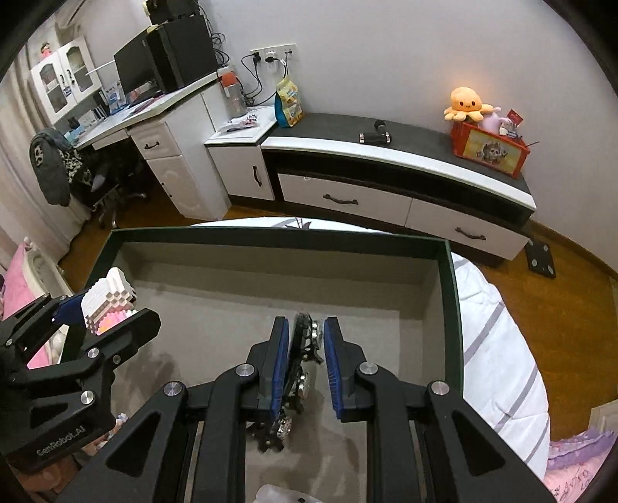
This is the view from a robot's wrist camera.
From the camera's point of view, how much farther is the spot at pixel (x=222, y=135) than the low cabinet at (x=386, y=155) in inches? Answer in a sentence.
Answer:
Relative to the low cabinet at (x=386, y=155), the spot at pixel (x=222, y=135) is further back by 7.3 inches.
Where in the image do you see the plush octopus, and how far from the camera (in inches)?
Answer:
(x=467, y=103), 22.4 inches
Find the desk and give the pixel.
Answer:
(x=127, y=116)
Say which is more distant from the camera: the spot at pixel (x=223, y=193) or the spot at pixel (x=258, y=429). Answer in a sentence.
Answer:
Between the spot at pixel (x=258, y=429) and the spot at pixel (x=223, y=193), the one that lies farther from the camera is the spot at pixel (x=223, y=193).
